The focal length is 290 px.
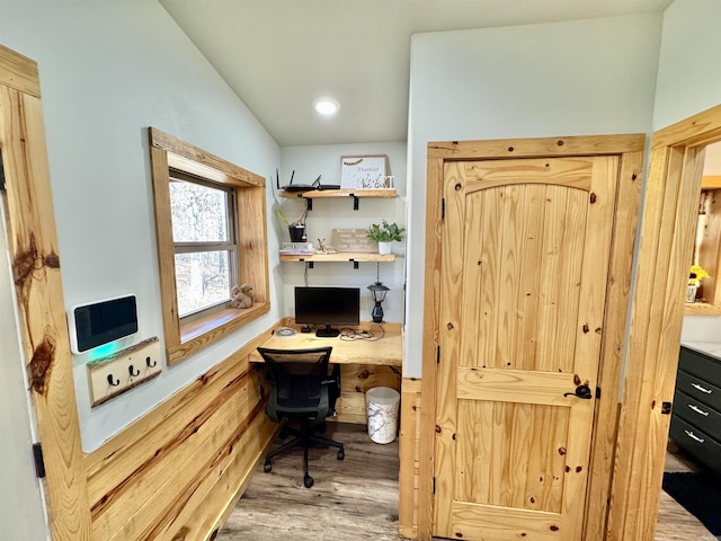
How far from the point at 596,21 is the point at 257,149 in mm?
1993

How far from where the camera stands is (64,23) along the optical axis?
0.89m

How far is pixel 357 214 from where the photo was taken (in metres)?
2.59

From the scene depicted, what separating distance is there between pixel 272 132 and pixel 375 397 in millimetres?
2318

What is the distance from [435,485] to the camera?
1582mm

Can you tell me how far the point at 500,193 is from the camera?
1.39m

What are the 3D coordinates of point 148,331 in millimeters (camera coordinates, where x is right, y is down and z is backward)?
(-893, 258, -1213)

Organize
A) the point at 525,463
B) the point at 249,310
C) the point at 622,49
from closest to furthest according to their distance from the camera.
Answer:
the point at 622,49, the point at 525,463, the point at 249,310

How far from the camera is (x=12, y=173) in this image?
756 millimetres

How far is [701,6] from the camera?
1061 millimetres

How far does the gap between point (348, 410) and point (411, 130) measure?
7.73ft

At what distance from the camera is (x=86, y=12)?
95 cm

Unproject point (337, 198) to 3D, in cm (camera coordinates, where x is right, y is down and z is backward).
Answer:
(-21, -64, -258)

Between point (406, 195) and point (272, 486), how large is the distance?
7.88 feet

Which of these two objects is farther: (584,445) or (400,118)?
(400,118)

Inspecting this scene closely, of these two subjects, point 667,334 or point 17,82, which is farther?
point 667,334

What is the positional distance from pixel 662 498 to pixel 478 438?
1.42m

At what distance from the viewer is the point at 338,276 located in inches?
104

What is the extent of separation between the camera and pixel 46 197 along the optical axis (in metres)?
0.83

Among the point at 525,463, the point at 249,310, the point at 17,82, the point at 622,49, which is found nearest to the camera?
the point at 17,82

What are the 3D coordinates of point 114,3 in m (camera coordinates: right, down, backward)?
(-0.89, -0.96, -1.04)

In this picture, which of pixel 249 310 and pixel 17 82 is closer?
pixel 17 82

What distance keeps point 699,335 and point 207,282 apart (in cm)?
363
